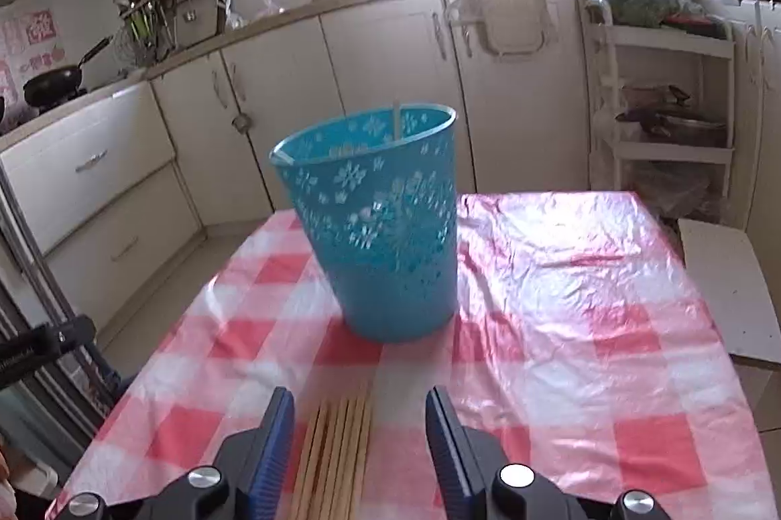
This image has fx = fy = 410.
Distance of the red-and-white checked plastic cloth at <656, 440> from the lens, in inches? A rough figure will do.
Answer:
8 inches.
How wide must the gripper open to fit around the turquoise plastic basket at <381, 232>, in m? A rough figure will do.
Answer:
It's about 0.11 metres across.
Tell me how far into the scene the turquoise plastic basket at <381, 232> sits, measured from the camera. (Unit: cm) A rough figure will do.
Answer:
Somewhere near 26 centimetres.
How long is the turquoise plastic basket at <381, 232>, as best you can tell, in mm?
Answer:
Maybe 190 millimetres.
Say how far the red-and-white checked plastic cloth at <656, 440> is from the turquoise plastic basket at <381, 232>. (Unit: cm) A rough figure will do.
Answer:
approx 22 centimetres
